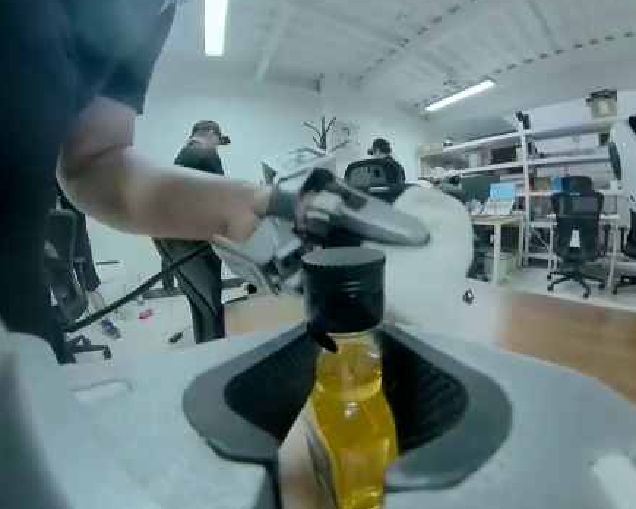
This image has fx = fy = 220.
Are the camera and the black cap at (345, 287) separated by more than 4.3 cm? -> Yes.
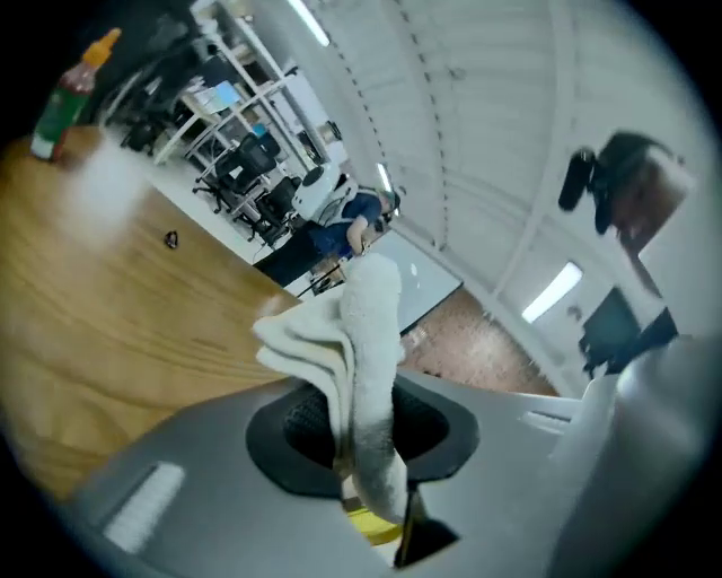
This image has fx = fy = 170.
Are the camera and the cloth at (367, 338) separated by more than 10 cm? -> No.
